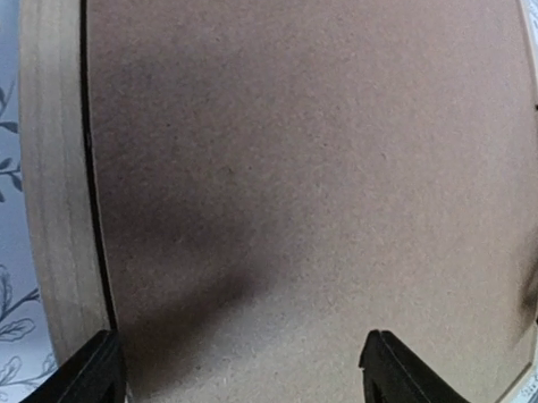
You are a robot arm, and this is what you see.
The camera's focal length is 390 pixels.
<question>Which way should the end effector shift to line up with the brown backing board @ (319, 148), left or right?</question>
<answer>right</answer>
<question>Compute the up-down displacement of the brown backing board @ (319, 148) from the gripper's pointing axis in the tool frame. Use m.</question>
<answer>up: 0.025</answer>
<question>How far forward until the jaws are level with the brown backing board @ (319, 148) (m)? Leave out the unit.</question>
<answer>0.077</answer>
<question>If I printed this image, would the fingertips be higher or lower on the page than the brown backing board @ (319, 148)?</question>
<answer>lower</answer>
